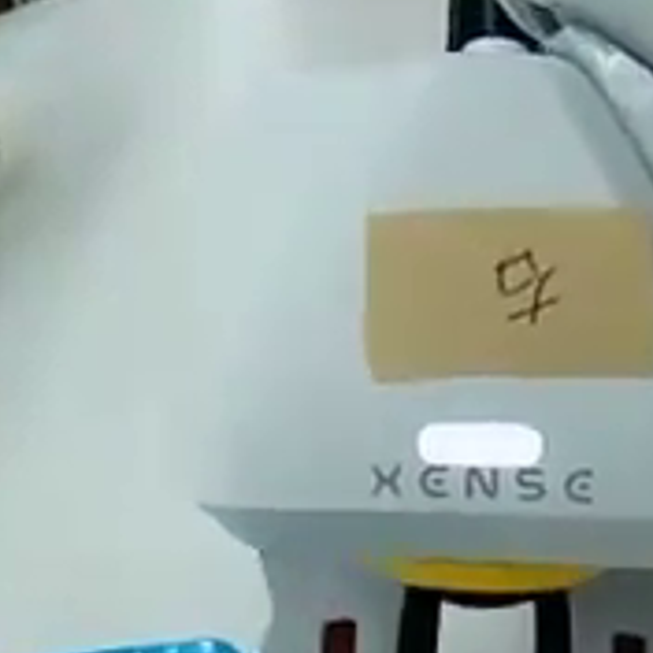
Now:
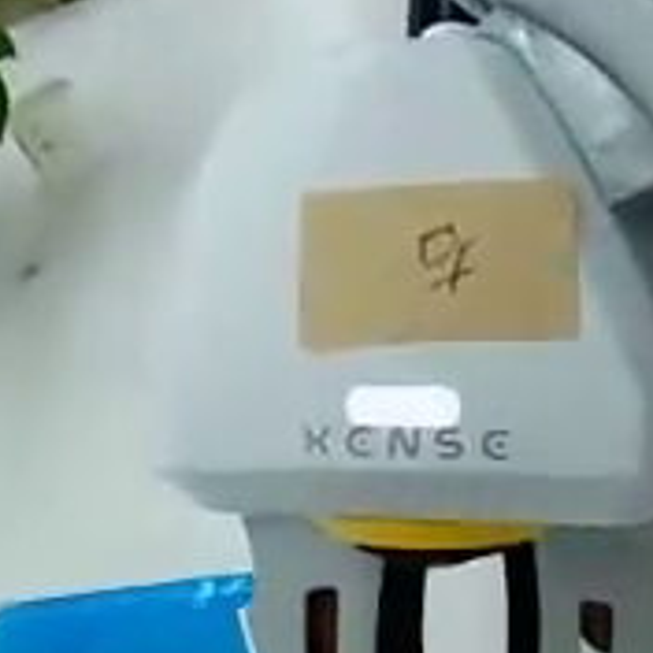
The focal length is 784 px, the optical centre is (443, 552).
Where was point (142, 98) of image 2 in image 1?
[61, 110]
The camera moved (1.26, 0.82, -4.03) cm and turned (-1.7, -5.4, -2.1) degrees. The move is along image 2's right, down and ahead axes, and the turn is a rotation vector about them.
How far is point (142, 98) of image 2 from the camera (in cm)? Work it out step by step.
In image 1: (61, 110)
Lens distortion: too large to triangulate
Estimated depth ≈ 66.7 cm
